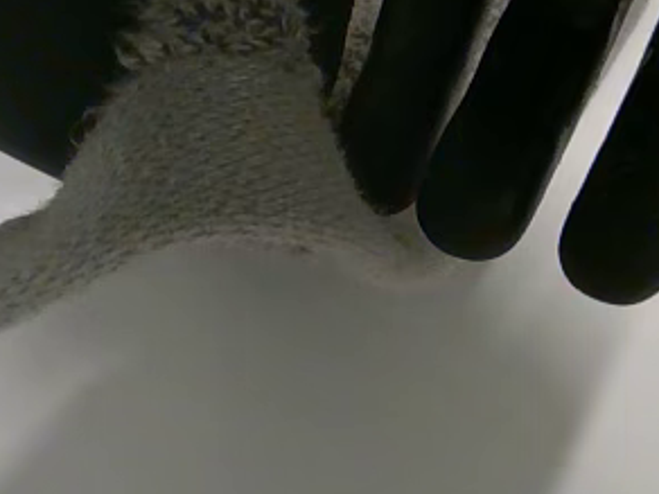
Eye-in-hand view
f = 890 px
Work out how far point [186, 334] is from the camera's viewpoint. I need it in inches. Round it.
I'd say 6 inches.
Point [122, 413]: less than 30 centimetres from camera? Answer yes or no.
yes
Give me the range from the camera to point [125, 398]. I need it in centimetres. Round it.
About 14 centimetres from the camera.
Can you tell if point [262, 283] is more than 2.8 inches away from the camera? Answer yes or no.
yes
